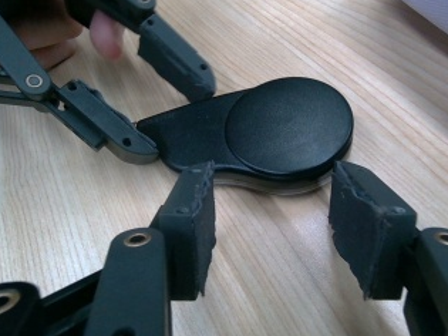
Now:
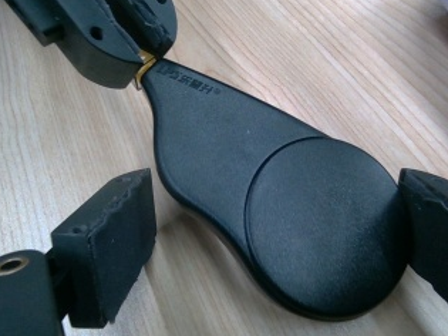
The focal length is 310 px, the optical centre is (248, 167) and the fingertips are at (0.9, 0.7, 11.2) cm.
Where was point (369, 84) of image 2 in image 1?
[336, 70]
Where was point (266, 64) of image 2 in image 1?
[245, 69]
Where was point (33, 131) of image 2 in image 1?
[60, 153]
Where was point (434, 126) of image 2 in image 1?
[398, 96]
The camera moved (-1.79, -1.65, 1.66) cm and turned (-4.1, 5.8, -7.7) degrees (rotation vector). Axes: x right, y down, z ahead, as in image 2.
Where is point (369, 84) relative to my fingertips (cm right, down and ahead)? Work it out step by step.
Same point in image 1: (336, 70)
Lens distortion: small
Corrected for the turn = (336, 70) rotated by (4.1, -5.8, 7.7) degrees = (318, 59)
Shift in x = 318 - 369 = -51 px
Pixels from centre = 318 - 248 = 70 px
Depth = (focal length × move right - pixels from centre × move ahead) / shift = (310 × (-1.79) - 70 × 1.66) / (-51) = (-554.9 - 116.2) / (-51) = -671.1 / (-51) = 13.2 cm
Right of the camera = (x - centre x) × depth / focal length = (369 - 248) × 13.2 / 310 = 5.2 cm
Down from the camera = (y - centre y) × depth / focal length = (84 - 167) × 13.2 / 310 = -3.5 cm
From the fingertips = (right, down, depth) - fingertips = (5.2, -3.5, 13.2) - (0.9, 0.7, 11.2) = (4.3, -4.2, 2.0) cm
Between the fingers? no
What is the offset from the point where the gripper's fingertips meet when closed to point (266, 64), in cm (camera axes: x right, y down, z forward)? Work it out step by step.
Same point in image 1: (245, 69)
Lens distortion: small
Corrected for the turn = (245, 69) rotated by (4.1, -5.8, 7.7) degrees = (228, 42)
Shift in x = 228 - 266 = -38 px
Pixels from centre = 228 - 248 = -20 px
Depth = (focal length × move right - pixels from centre × move ahead) / shift = (310 × (-1.79) - (-20) × 1.66) / (-38) = (-554.9 - (-33.2)) / (-38) = -521.7 / (-38) = 13.7 cm
Right of the camera = (x - centre x) × depth / focal length = (266 - 248) × 13.7 / 310 = 0.8 cm
Down from the camera = (y - centre y) × depth / focal length = (64 - 167) × 13.7 / 310 = -4.6 cm
From the fingertips = (right, down, depth) - fingertips = (0.8, -4.6, 13.7) - (0.9, 0.7, 11.2) = (-0.1, -5.3, 2.5) cm
Between the fingers? no
